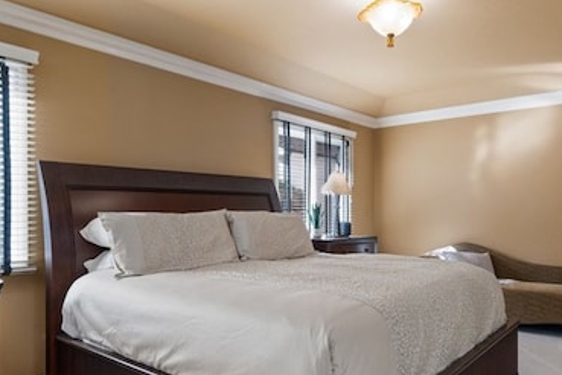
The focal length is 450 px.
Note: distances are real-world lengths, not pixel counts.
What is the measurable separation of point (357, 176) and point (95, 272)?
3791mm

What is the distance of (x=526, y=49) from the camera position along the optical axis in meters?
3.74

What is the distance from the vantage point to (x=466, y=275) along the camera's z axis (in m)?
2.54

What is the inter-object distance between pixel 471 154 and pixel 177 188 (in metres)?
3.54

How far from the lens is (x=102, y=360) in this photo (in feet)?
8.03

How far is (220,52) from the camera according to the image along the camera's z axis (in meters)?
3.98

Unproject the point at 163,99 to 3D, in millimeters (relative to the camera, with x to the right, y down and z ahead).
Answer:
(-942, -708, 3891)

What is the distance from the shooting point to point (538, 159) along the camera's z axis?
4807mm

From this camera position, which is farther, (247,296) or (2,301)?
(2,301)

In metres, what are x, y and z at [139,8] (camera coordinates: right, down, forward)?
(-0.94, -1.20, 3.27)

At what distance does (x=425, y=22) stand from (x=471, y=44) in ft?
2.04

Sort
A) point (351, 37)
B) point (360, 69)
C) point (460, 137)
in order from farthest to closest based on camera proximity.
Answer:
point (460, 137) > point (360, 69) > point (351, 37)

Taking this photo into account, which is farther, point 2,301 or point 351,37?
point 351,37

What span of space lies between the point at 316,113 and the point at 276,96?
2.35 ft

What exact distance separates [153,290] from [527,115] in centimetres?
450

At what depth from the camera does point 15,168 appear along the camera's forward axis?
3.09 m

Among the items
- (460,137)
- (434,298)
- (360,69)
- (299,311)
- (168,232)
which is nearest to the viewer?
(299,311)

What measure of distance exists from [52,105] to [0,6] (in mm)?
621

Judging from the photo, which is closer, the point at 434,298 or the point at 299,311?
the point at 299,311

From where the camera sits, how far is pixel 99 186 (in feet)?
10.8

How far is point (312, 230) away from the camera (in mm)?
5065

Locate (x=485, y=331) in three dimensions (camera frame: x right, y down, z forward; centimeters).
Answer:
(119, 84, 248)

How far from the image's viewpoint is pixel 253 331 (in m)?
1.71
